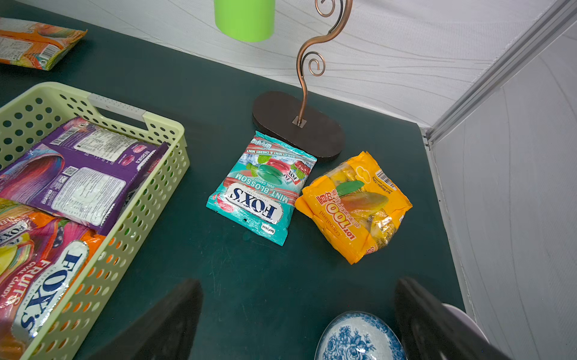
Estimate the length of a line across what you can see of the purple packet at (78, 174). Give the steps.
Actual size: about 13.4 cm
Edge pixels: (63, 216), (96, 125)
Size in the image = sqrt((96 - 63)^2 + (216 - 125)^2) = 97 px
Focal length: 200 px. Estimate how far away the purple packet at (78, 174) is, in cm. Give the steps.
Depth = focal length * actual size / size in the image = 200 * 13.4 / 97 = 27.6 cm
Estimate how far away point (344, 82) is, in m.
0.529
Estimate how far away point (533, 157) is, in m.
0.369
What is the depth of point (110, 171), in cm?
27.8
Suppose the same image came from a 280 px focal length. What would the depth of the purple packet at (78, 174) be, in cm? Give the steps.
Depth = focal length * actual size / size in the image = 280 * 13.4 / 97 = 38.7 cm
